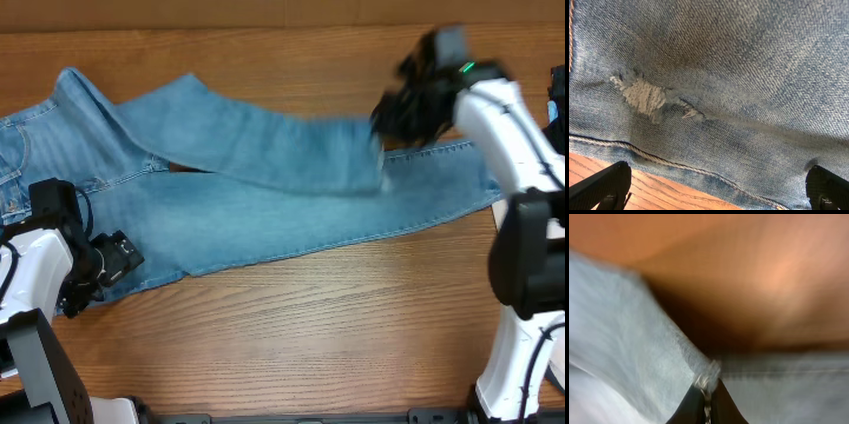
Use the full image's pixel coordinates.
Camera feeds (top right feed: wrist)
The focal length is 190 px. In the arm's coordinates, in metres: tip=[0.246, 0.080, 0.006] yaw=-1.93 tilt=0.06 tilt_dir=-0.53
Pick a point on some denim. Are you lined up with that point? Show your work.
Denim: at (755, 76)
Spot straight below the gripper: (718, 158)
Offset right in the image ≈ 0.015 m
Offset up in the image ≈ 0.049 m
Image right, in the arm's axes = (cos(yaw), sin(yaw)) = (cos(-1.93), sin(-1.93)) = (-0.352, -0.936)
Image up, in the arm's axes = (-sin(yaw), cos(yaw)) = (0.936, -0.352)
Move = offset right · image right + offset up · image up = 0.015 · (-0.352, -0.936) + 0.049 · (0.936, -0.352) = (0.041, -0.031) m
Target = tip + move = (0.246, 0.080) + (0.041, -0.031) = (0.287, 0.049) m
Length of the move = √(0.041² + (-0.031)²) = 0.051 m
Lined up (within 0.02 m)? 0.051 ≥ 0.02, so no
